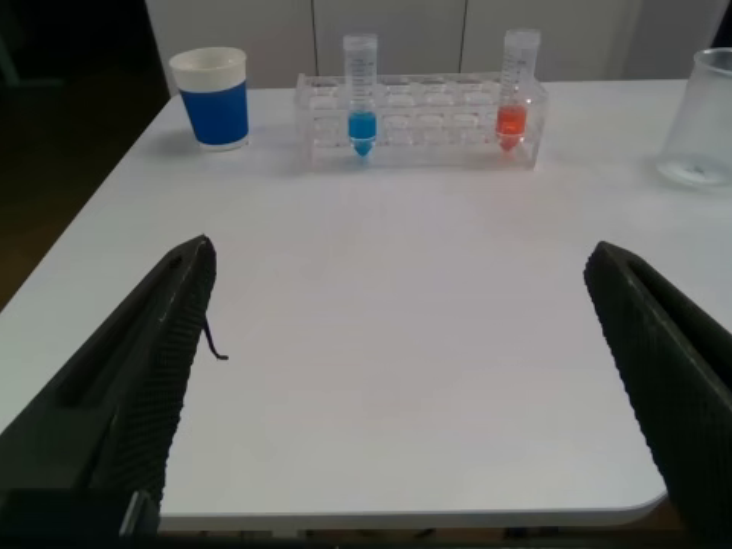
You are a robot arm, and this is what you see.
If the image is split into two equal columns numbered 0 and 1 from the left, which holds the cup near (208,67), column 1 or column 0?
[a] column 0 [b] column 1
[a]

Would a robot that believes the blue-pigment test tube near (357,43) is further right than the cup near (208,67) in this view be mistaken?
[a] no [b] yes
[a]

